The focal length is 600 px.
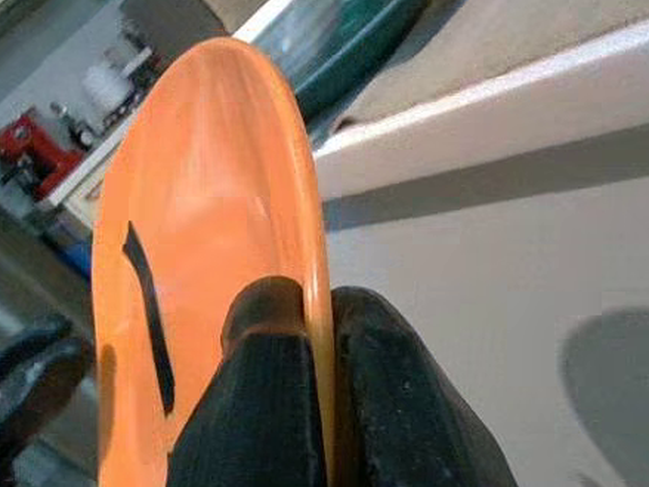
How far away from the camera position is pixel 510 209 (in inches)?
13.17

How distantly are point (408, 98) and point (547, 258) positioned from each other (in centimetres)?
12.1

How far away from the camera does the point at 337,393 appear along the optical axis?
0.075 meters

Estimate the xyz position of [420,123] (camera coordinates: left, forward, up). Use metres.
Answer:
(-0.045, 0.295, 0.057)

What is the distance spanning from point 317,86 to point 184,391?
25.9 cm

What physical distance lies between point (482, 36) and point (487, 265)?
0.143 metres

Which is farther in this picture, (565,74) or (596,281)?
(596,281)

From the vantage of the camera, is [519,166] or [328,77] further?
[328,77]

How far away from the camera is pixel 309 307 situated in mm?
80

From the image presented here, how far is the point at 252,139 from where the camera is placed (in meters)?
0.145

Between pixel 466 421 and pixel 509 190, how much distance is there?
0.272 m

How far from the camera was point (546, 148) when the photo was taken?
284 millimetres

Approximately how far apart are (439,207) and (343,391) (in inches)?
11.97

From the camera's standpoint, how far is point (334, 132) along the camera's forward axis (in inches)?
14.54

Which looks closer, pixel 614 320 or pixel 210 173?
pixel 210 173

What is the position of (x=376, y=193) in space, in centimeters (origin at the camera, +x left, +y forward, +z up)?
(-3.2, 38.7, 3.2)

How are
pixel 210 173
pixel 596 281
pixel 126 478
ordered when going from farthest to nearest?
pixel 596 281, pixel 126 478, pixel 210 173

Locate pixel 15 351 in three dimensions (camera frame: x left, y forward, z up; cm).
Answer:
(14.9, 27.6, -5.2)

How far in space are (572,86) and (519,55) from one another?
0.115 feet

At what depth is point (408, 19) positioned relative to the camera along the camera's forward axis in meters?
0.402

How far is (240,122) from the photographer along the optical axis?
0.151 metres

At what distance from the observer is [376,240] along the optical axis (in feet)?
1.428

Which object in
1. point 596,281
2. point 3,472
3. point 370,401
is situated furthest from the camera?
point 596,281
